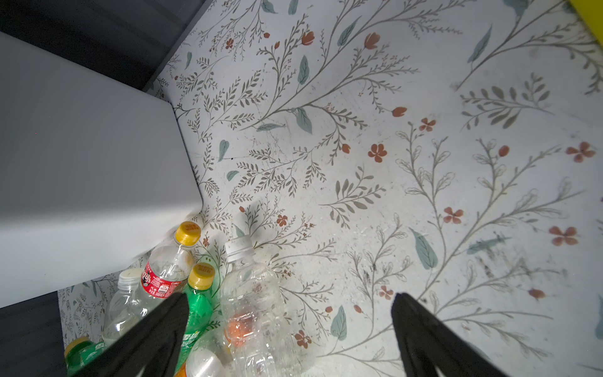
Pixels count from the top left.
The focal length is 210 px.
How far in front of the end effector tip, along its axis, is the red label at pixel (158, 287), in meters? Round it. 0.13 meters.
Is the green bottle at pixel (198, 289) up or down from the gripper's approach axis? Down.
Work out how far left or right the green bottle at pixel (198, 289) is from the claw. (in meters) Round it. 0.11 meters left.
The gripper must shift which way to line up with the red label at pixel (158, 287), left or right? Left.
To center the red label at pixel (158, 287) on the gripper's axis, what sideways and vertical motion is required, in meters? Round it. 0.17 meters left and 0.15 meters down.
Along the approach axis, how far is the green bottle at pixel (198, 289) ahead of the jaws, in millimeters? 122 millimeters.
